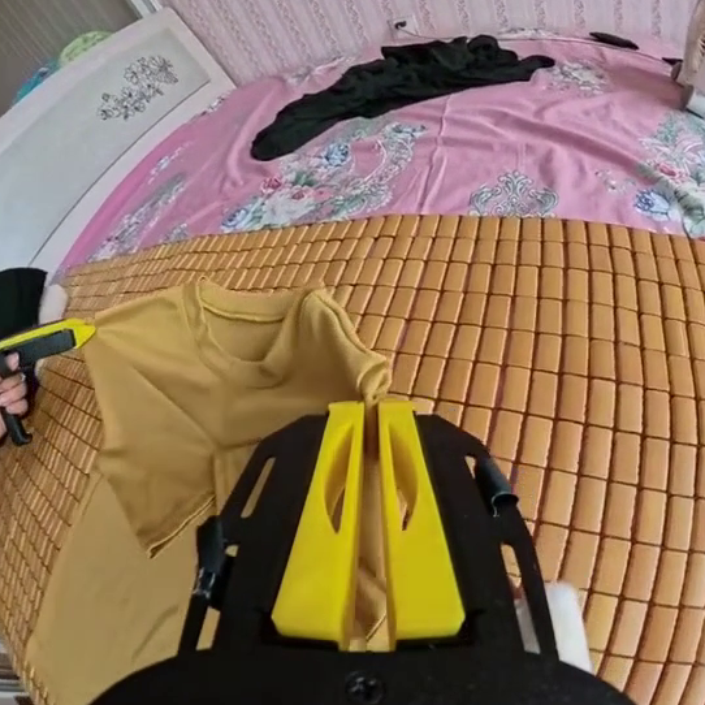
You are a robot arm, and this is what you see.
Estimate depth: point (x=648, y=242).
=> 32.3 centimeters
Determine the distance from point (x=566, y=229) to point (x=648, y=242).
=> 9.8 centimeters
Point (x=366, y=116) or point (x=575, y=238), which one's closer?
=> Point (x=575, y=238)
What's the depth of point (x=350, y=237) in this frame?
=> 48.6 centimeters
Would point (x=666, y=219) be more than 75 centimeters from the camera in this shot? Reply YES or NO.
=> NO
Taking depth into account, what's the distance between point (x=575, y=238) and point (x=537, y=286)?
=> 8.8 centimeters
